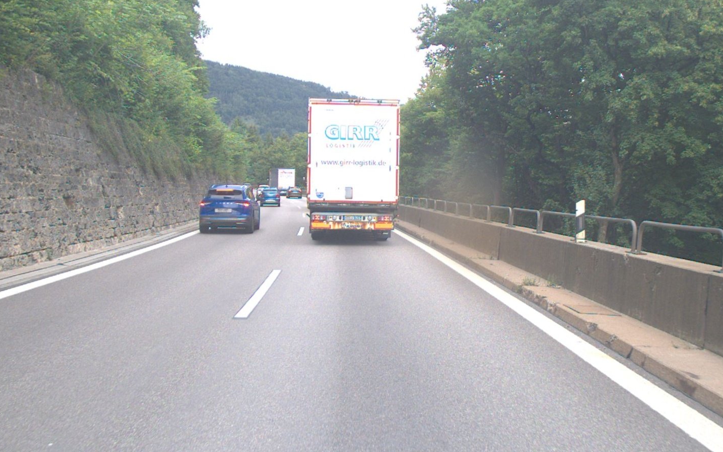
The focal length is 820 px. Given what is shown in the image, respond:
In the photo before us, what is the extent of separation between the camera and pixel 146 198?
86.0ft

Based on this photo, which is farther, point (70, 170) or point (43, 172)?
point (70, 170)

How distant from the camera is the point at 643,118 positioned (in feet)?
82.3

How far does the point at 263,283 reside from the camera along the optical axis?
13.7 metres

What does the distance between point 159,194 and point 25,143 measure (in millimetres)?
11676

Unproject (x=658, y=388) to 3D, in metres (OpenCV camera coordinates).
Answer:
(2.37, 1.23, 6.56)

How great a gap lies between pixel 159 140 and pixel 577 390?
25.1 metres

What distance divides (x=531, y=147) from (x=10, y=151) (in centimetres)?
3228

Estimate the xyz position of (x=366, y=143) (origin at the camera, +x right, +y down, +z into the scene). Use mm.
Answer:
(117, -2129, 22083)

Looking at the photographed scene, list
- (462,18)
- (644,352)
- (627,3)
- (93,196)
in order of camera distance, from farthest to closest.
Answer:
(462,18) → (627,3) → (93,196) → (644,352)

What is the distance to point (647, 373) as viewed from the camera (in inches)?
284

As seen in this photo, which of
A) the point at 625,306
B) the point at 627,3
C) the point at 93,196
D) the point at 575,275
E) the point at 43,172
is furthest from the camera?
the point at 627,3

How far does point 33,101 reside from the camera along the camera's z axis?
57.6 feet

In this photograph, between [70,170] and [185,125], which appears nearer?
[70,170]

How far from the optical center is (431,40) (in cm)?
3978

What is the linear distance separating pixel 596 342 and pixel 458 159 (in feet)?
142

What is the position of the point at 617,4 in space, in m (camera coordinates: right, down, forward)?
(7.71, -6.37, 24.38)

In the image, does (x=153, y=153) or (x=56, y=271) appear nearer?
(x=56, y=271)

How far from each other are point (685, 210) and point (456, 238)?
737cm

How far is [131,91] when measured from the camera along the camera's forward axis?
988 inches

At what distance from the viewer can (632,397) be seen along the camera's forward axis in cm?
633

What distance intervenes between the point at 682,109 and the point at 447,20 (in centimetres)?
1637

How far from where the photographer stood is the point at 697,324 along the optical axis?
26.5ft
